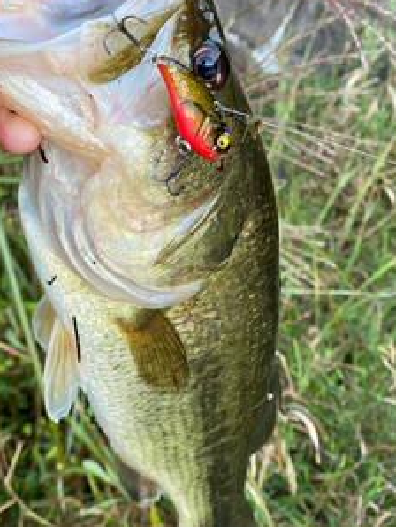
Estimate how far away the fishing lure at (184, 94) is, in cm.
20.4
